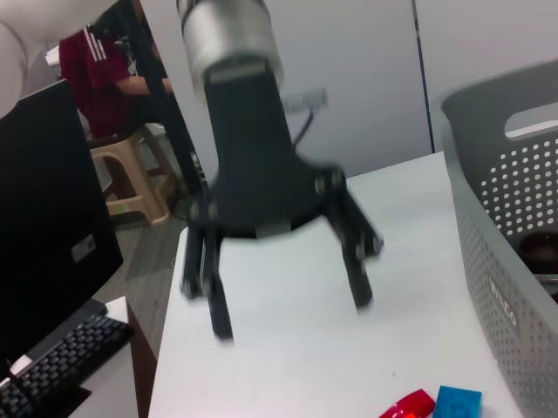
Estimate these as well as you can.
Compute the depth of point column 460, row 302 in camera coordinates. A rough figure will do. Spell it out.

Fifty centimetres.

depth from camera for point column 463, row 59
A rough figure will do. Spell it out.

Eighty-three centimetres.

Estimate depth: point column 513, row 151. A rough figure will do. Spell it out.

Forty-eight centimetres.

